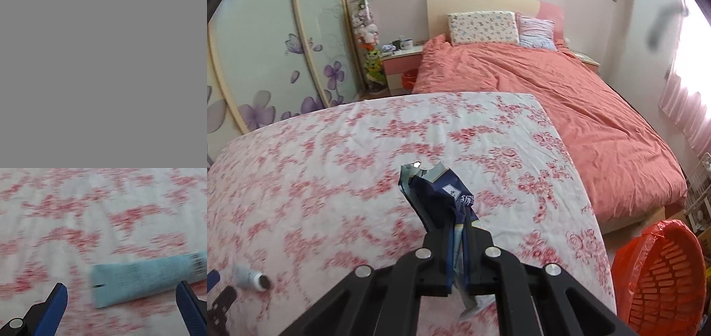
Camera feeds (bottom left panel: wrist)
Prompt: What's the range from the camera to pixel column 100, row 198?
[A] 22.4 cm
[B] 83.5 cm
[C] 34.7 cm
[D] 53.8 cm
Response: [A]

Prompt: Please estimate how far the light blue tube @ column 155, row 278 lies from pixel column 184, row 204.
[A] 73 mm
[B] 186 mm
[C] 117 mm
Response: [C]

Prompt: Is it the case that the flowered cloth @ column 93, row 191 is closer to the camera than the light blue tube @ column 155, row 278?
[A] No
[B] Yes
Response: [A]

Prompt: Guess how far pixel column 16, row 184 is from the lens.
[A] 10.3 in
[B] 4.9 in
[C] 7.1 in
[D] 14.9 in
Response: [A]

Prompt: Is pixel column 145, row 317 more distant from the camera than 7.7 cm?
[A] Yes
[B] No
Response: [A]

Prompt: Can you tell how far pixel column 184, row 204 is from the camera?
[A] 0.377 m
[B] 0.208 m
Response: [B]

